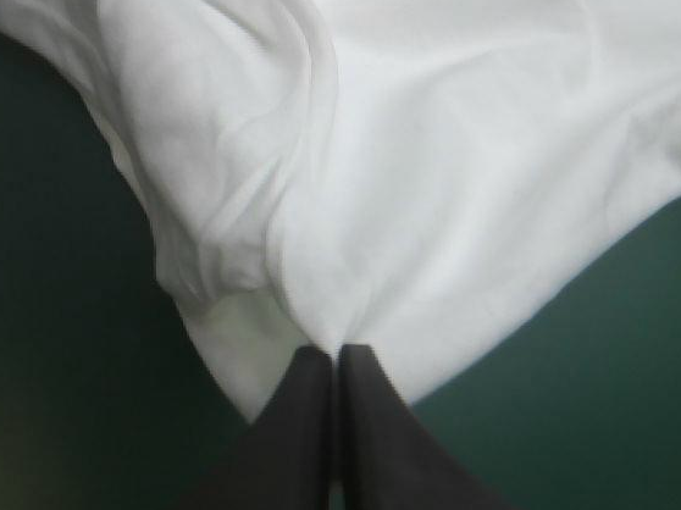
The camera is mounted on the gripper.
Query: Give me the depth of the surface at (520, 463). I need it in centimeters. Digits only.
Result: 27
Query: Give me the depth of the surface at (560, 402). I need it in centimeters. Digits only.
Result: 27
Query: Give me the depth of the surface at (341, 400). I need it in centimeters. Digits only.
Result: 10
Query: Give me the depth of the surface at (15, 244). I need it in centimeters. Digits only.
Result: 23
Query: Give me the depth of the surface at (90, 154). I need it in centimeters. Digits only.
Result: 24
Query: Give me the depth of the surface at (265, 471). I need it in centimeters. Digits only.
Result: 8
